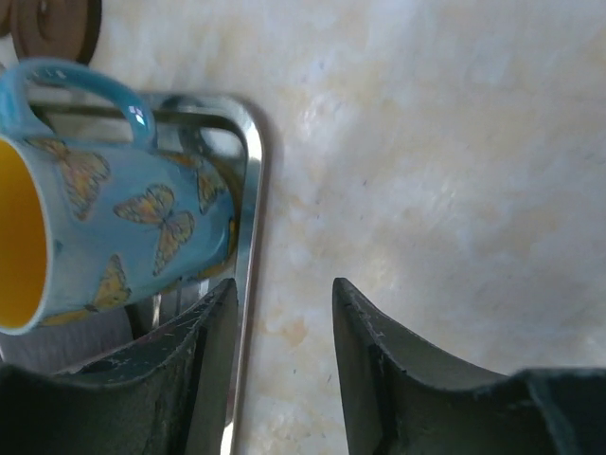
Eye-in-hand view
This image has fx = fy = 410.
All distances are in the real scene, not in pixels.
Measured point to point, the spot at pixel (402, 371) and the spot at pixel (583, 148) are 143 millimeters apart.
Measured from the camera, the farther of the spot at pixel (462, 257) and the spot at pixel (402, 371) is the spot at pixel (462, 257).
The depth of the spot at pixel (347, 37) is 206 millimeters.
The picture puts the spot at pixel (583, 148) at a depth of 162 millimeters.
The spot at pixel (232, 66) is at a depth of 244 millimeters.
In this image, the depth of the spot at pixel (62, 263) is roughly 153 millimeters.
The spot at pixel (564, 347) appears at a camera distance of 171 millimeters.
